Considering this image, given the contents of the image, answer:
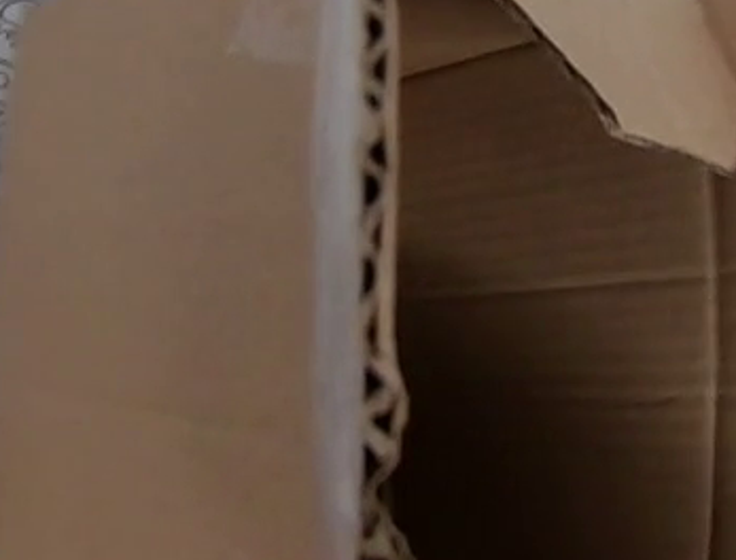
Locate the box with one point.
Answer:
(592, 408)

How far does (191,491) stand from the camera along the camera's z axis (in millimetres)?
147

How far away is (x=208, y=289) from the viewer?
14.8 cm

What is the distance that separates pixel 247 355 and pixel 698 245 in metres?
0.13

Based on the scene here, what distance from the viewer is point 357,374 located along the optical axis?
0.240 feet

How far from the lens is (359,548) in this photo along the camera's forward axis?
0.235 feet

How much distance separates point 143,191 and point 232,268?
0.103 ft

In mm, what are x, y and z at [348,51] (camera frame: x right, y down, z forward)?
(-2, -20, 76)

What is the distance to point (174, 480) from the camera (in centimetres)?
15.0

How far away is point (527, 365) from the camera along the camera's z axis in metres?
0.23

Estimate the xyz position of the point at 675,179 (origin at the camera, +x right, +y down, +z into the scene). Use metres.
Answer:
(0.077, -0.024, 0.214)

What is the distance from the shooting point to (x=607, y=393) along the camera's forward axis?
0.731ft

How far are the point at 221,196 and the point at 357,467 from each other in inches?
3.37

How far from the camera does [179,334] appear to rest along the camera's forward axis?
6.03 inches
